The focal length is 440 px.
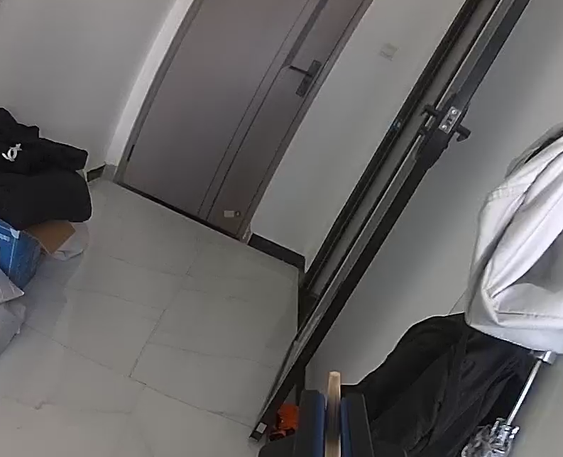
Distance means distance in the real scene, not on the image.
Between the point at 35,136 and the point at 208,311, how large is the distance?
0.93 meters

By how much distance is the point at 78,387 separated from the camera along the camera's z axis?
101.3 cm

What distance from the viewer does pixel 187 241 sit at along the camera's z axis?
216.5cm

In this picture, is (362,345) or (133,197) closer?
(362,345)

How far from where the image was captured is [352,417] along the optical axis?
9.7 centimetres

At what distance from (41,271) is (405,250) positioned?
3.929 feet

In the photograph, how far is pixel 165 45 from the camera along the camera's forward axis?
2183mm

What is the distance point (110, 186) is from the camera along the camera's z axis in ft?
7.70

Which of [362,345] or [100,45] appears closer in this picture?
[362,345]

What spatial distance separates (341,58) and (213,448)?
6.355ft

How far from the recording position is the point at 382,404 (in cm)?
55.6

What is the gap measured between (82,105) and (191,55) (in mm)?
727

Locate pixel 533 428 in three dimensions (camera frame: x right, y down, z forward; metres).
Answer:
(0.303, 0.234, 0.425)

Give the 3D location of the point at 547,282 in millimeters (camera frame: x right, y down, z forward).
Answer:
(292, 51, 420)

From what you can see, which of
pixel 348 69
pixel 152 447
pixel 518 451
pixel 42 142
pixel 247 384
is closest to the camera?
pixel 518 451

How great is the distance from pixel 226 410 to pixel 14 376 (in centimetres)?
62.0

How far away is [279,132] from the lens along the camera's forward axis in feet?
7.66

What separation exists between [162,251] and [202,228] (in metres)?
0.47

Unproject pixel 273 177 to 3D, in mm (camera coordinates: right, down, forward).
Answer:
(-45, -284, 2410)

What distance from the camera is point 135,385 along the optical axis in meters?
1.13

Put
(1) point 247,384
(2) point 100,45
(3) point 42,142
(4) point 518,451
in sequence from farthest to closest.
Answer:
(2) point 100,45
(1) point 247,384
(3) point 42,142
(4) point 518,451

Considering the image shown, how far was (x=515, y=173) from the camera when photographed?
16.40 inches

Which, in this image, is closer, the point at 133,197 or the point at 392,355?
the point at 392,355
